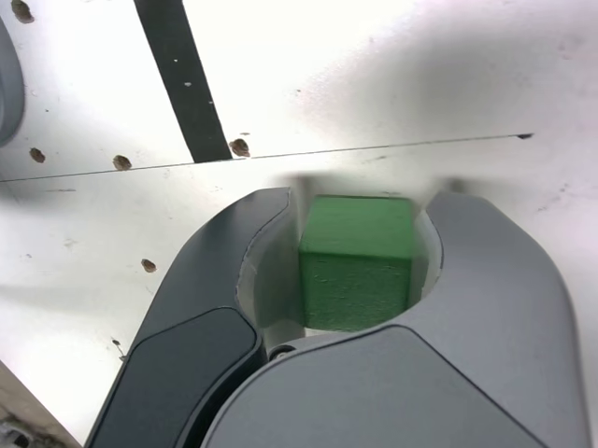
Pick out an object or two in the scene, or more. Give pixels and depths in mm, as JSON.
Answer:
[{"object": "green cube", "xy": [357, 263], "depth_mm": 122}, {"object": "narrow black strip", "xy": [182, 79], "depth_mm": 148}]

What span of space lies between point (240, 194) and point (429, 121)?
88 millimetres

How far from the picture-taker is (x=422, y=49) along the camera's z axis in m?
0.12

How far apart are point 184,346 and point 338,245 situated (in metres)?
0.07

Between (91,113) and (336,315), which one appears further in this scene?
(91,113)

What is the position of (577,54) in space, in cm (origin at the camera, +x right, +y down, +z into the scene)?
(8.9, -5.4, 11.4)

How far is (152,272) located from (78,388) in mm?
208

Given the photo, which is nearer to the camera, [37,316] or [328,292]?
[328,292]

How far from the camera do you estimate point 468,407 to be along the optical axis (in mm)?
50

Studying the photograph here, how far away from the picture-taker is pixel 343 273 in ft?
0.41

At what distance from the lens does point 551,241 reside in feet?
0.49

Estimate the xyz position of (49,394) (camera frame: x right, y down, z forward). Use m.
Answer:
(-0.246, 0.170, 0.361)

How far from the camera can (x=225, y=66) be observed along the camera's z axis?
0.14 m

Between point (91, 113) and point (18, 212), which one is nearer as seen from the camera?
point (91, 113)

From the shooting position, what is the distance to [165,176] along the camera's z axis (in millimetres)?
178

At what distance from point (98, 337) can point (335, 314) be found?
0.743 feet

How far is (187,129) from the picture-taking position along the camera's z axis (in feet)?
0.53

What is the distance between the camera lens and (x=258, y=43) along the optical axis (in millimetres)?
134
